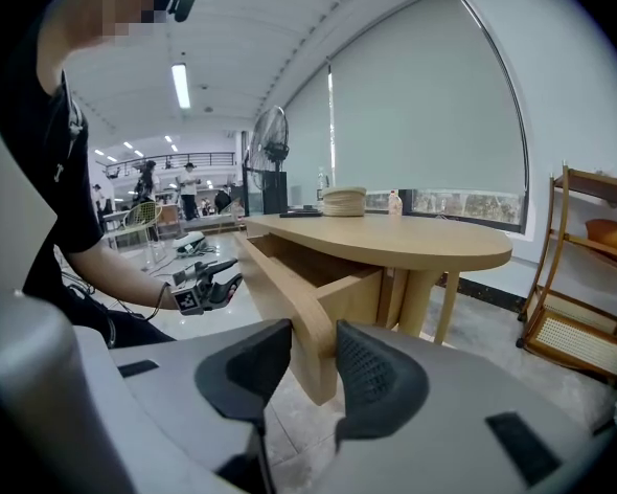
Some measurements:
- estimated depth of the spot at x=316, y=174: 2.232 m
- estimated depth of the spot at x=433, y=261: 0.120 m
- estimated depth of the spot at x=396, y=165: 1.186 m
